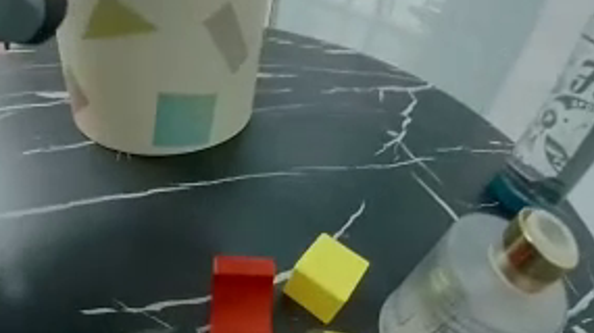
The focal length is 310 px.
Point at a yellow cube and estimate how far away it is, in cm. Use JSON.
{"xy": [328, 275], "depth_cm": 15.4}
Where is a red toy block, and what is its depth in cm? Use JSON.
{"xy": [242, 327], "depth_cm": 14.2}
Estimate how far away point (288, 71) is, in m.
0.410
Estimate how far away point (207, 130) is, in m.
0.249
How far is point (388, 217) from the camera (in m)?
0.230
